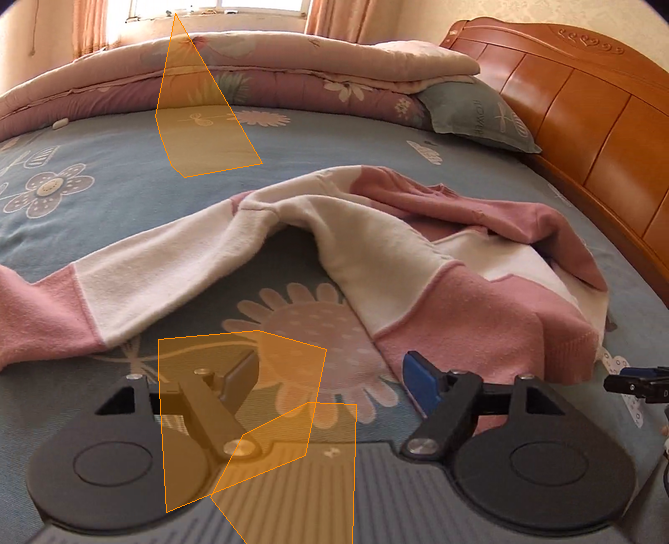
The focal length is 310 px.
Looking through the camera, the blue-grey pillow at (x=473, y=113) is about 731mm away.
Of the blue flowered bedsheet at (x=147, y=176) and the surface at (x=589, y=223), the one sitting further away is the surface at (x=589, y=223).
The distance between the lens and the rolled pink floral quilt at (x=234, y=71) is 650mm.
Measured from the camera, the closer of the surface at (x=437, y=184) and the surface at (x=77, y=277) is the surface at (x=77, y=277).
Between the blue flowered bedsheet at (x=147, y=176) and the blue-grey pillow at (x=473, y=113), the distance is 831mm.
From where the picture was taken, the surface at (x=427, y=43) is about 854mm away.
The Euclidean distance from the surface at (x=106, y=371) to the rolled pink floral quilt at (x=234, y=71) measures 786mm.
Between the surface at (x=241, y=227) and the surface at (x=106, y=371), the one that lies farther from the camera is the surface at (x=241, y=227).
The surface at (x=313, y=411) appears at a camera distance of 191mm.
